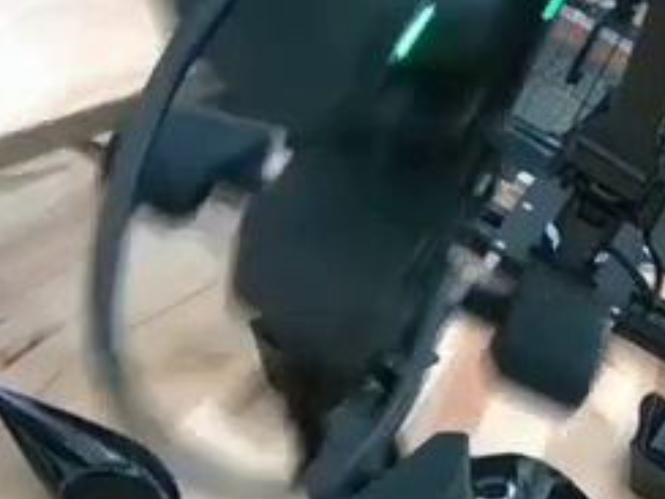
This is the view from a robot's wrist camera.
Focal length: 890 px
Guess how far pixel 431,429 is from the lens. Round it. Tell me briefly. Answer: Around 51 cm.
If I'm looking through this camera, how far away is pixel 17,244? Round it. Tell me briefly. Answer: Roughly 53 cm from the viewpoint.
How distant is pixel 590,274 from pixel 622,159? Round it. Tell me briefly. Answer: About 10 cm apart.
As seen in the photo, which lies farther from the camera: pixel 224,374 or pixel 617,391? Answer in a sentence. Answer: That's pixel 617,391.
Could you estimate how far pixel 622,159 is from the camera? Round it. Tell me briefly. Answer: About 65 cm.
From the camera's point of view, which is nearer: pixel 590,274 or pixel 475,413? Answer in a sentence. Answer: Pretty sure it's pixel 475,413.
